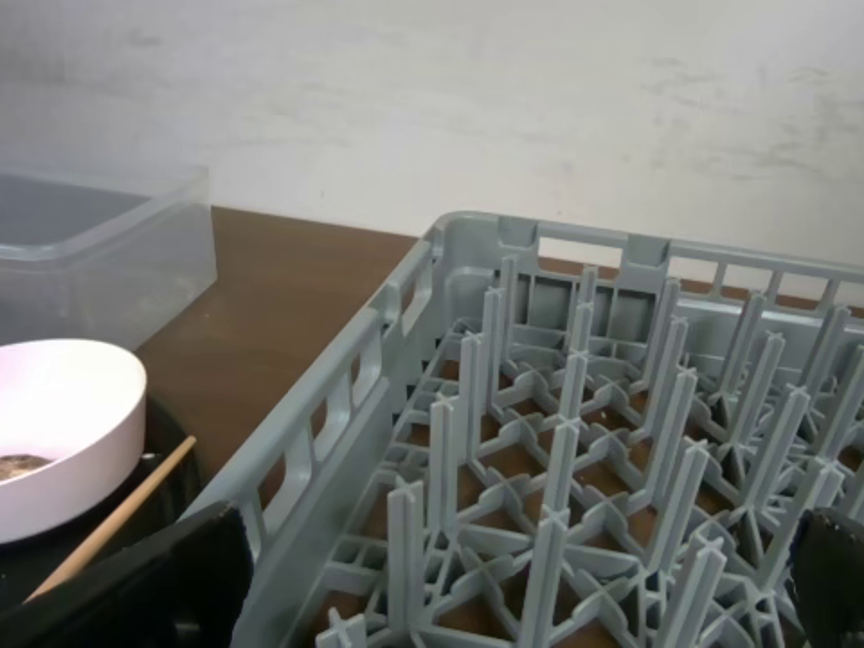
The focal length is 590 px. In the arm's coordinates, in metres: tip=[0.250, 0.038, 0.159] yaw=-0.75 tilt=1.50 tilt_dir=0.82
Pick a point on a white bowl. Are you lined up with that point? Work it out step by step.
White bowl: at (47, 396)
Going straight down, the gripper lands: below the image
Offset right in the image ~ -0.254 m
Offset up in the image ~ 0.194 m
Image right, in the arm's axes = (cos(yaw), sin(yaw)) = (cos(-0.75), sin(-0.75)) = (0.732, -0.682)
Image up, in the arm's axes = (-sin(yaw), cos(yaw)) = (0.682, 0.732)
Move = offset right * image right + offset up * image up = -0.254 * (0.732, -0.682) + 0.194 * (0.682, 0.732) = (-0.054, 0.315) m
New position = tip + move = (0.250, 0.038) + (-0.054, 0.315) = (0.196, 0.353) m
Distance to move = sqrt((-0.054)**2 + 0.315**2) = 0.320 m
Lined up (within 0.02 m)? 0.320 >= 0.02, so no
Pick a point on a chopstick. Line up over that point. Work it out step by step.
Chopstick: at (90, 546)
Going straight down, the gripper lands: below the image
Offset right in the image ~ -0.175 m
Offset up in the image ~ 0.105 m
Image right, in the arm's axes = (cos(yaw), sin(yaw)) = (cos(-0.75), sin(-0.75)) = (0.732, -0.682)
Image up, in the arm's axes = (-sin(yaw), cos(yaw)) = (0.682, 0.732)
Move = offset right * image right + offset up * image up = -0.175 * (0.732, -0.682) + 0.105 * (0.682, 0.732) = (-0.056, 0.196) m
New position = tip + move = (0.250, 0.038) + (-0.056, 0.196) = (0.194, 0.234) m
Distance to move = sqrt((-0.056)**2 + 0.196**2) = 0.204 m
Lined up to begin with (within 0.02 m)? 0.204 >= 0.02, so no
